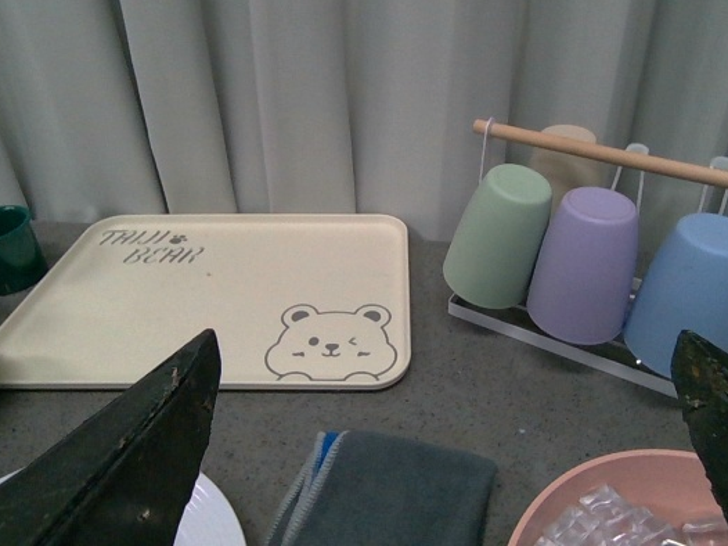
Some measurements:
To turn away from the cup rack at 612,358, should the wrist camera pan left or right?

left

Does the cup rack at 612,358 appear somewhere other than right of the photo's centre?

no

